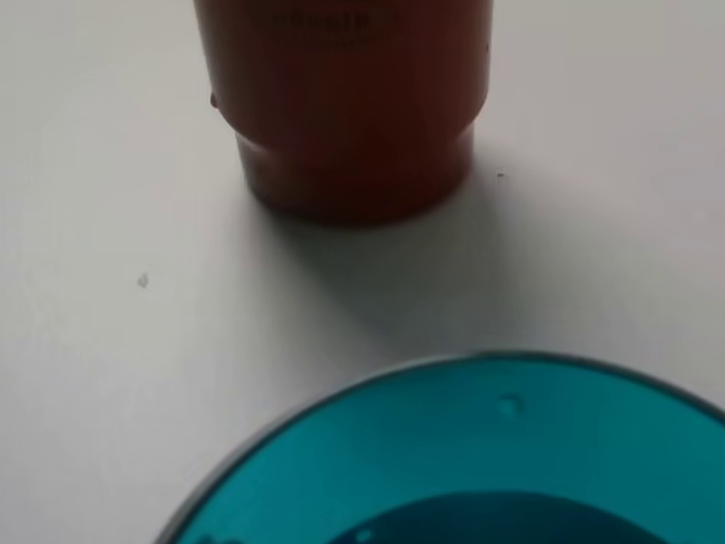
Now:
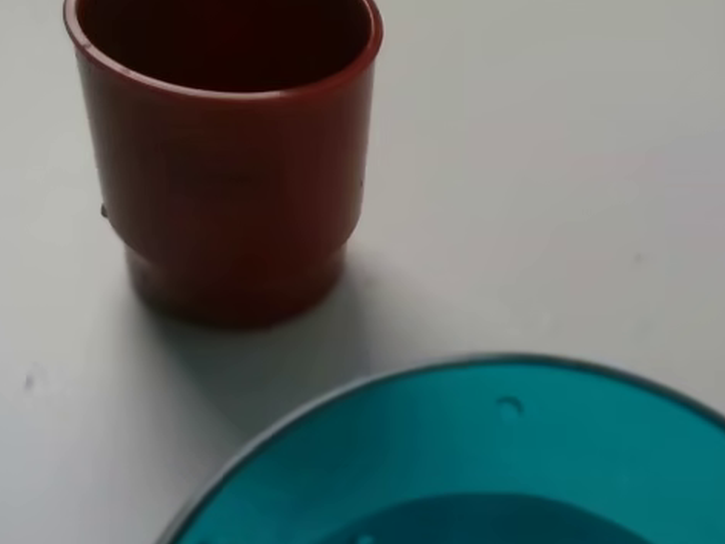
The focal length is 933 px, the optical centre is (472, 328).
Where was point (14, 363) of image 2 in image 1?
[124, 266]
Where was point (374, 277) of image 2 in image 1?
[506, 173]
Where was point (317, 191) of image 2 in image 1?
[438, 45]
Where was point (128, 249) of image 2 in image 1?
[239, 139]
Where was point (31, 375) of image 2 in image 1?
[142, 278]
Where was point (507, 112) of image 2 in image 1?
[649, 5]
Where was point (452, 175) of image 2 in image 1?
[589, 69]
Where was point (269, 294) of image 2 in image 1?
[391, 183]
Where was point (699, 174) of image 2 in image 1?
out of view
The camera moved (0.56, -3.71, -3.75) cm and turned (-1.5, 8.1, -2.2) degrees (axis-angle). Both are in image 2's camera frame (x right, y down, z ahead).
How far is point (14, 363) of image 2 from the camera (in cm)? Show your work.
Same point in image 1: (124, 266)
Lens distortion: small
Without the rotation = (124, 266) rotated by (1.5, -8.1, 2.2) degrees = (-33, 220)
Parallax in y = 220 − 363 = -143 px
Pixels from centre = 220 − 328 = -108 px
Depth = (focal length × move down − pixels from centre × move ahead) / parallax = (933 × (-3.71) − (-108) × (-3.75)) / (-143) = (-3461.43 − 405) / (-143) = -3866.43 / (-143) = 27.0 cm
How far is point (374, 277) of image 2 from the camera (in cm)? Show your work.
Same point in image 1: (506, 173)
Lens distortion: small
Without the rotation = (506, 173) rotated by (1.5, -8.1, 2.2) degrees = (380, 146)
Parallax in y = 146 − 277 = -131 px
Pixels from centre = 146 − 328 = -182 px
Depth = (focal length × move down − pixels from centre × move ahead) / parallax = (933 × (-3.71) − (-182) × (-3.75)) / (-131) = (-3461.43 − 682.5) / (-131) = -4143.93 / (-131) = 31.6 cm
